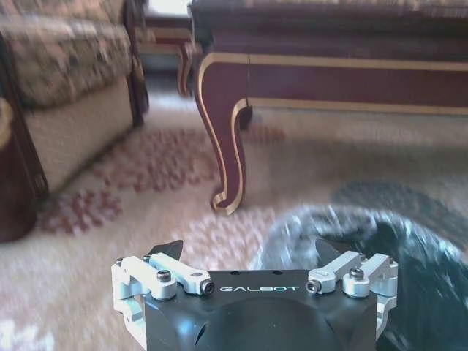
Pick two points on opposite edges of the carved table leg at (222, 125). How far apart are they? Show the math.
Physical size ≈ 41.4 cm
Edge pixels: (220, 52), (225, 213)
Apparent size = √((225 − 220)² + (213 − 52)²) = 161 px
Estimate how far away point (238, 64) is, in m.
0.614
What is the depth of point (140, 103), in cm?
134.8
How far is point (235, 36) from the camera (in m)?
0.583
